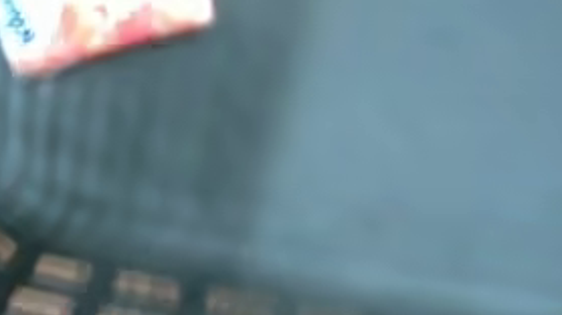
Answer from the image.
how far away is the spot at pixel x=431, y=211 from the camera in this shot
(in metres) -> 0.27 metres.
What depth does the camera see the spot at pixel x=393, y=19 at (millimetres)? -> 247 millimetres.
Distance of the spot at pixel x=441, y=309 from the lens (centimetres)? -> 27 centimetres.
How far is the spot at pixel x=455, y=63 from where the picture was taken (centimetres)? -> 25 centimetres.
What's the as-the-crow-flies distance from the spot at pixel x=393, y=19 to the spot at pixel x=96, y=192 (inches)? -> 5 inches.
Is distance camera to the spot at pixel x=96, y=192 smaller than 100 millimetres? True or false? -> False.
